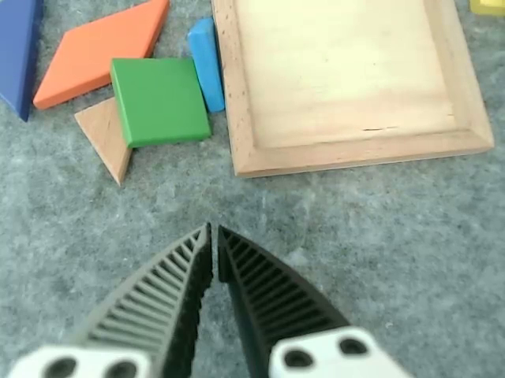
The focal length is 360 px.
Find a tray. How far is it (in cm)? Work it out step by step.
Position in the image: (241, 118)
Edge pixels: (224, 90), (471, 63)
Span in pixels = √((471 - 224)² + (90 - 63)²) = 248 px
True span ≈ 11.7 cm
Distance = focal length × true span / span in pixels = 360 × 11.7 / 248 = 17.0 cm
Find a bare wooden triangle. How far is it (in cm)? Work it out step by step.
Position in the image: (106, 138)
Edge pixels: (93, 105), (124, 175)
Span in pixels = √((124 - 93)² + (175 - 105)²) = 77 px
True span ≈ 3.3 cm
Distance = focal length × true span / span in pixels = 360 × 3.3 / 77 = 15.4 cm
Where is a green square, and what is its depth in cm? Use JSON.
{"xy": [158, 101], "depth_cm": 15.2}
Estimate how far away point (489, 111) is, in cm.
17.4
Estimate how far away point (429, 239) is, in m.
0.160
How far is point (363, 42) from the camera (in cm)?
17.4
